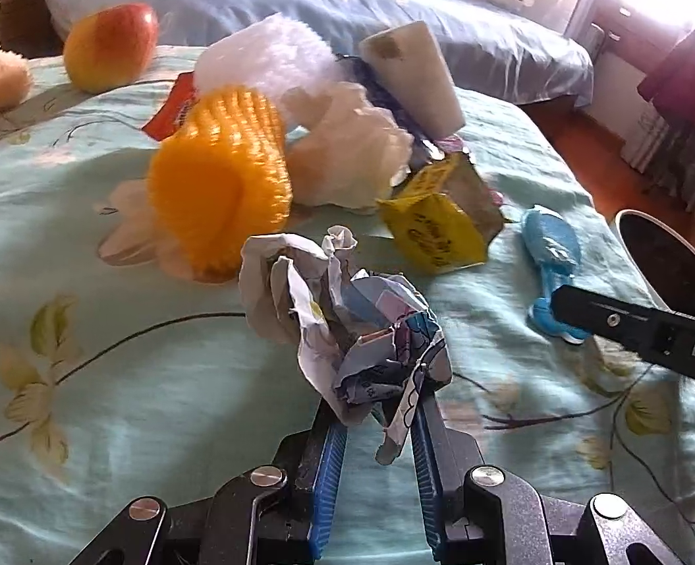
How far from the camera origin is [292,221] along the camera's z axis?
205 millimetres

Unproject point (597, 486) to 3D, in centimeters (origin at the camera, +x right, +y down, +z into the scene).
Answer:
(10.3, 8.4, 13.0)

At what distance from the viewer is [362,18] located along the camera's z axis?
0.557m

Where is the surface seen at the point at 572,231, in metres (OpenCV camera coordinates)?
(0.143, -0.034, 0.230)

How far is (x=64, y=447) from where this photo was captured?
107mm

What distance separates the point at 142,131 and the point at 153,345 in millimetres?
181

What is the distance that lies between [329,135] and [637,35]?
269.3 cm

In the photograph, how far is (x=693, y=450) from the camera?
0.139 meters

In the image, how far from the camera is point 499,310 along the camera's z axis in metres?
0.189

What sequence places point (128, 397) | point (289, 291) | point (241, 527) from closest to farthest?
point (241, 527) → point (289, 291) → point (128, 397)

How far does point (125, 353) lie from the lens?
138 millimetres

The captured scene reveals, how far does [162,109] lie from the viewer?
0.243 meters

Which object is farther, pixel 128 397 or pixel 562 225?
pixel 562 225

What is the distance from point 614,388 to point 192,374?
193 mm

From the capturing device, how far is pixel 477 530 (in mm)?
63

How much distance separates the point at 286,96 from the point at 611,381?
0.713 ft

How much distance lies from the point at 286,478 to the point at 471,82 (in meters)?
0.960

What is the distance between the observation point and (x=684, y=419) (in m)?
0.152

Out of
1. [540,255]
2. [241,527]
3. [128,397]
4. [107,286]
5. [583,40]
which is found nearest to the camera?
[241,527]

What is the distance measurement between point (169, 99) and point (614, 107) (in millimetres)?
2711

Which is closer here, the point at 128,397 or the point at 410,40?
the point at 128,397

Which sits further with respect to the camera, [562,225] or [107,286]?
[562,225]

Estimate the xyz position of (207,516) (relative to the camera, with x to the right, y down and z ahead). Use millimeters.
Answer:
(-27, 43, 63)
